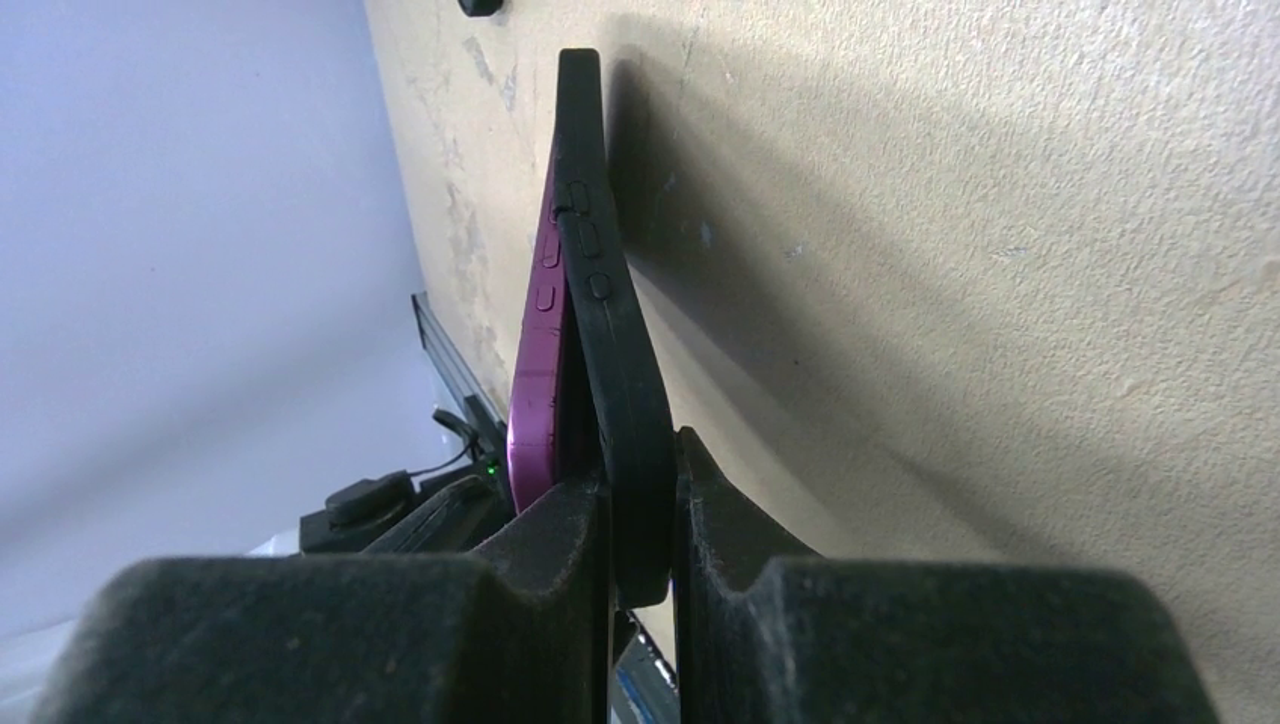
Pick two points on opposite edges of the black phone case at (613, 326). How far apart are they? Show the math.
Physical span ≈ 1.2 cm
Endpoints: (578, 332), (644, 321)
Apparent span = √((644 − 578)² + (332 − 321)²) = 67 px
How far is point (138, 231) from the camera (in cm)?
54.0
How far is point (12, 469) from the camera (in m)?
0.577
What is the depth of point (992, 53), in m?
0.100
